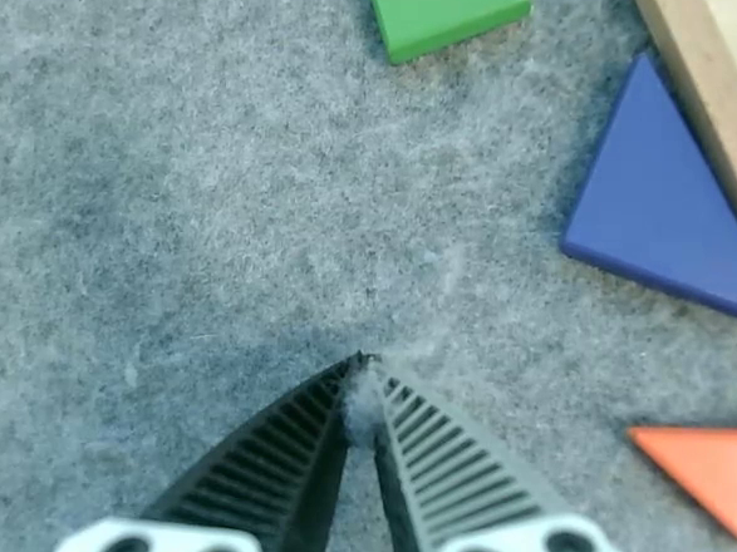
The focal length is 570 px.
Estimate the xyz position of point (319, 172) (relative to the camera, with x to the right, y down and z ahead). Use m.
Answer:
(-0.012, -0.026, 0.142)

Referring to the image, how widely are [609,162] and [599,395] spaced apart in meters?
0.050

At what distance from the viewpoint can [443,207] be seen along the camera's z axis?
0.135 m

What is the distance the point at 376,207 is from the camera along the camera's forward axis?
0.138 m

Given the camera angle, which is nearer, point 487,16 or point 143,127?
point 487,16

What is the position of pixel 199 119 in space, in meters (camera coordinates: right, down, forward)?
(-0.044, -0.041, 0.151)

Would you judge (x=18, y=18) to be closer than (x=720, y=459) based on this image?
No

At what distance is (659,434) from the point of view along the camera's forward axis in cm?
11.3

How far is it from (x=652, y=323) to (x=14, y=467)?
0.530 feet

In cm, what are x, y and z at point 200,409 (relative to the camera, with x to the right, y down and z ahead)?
(-4.2, 3.3, 14.2)

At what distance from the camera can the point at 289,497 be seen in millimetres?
90

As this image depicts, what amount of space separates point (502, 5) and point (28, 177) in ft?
0.433

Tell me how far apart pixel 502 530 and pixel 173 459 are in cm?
9.5

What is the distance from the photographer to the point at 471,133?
136 millimetres

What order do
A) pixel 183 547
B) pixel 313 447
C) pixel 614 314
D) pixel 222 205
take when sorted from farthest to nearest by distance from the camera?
pixel 222 205
pixel 614 314
pixel 313 447
pixel 183 547

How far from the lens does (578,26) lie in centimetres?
13.3

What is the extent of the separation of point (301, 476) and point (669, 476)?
0.260ft

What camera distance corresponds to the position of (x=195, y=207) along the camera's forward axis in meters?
0.148

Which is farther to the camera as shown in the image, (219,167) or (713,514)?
(219,167)

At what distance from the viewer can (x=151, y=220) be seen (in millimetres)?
150

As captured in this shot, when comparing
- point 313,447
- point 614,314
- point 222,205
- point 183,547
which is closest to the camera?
point 183,547

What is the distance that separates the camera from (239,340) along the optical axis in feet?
0.464

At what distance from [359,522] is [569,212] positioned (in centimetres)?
8.6
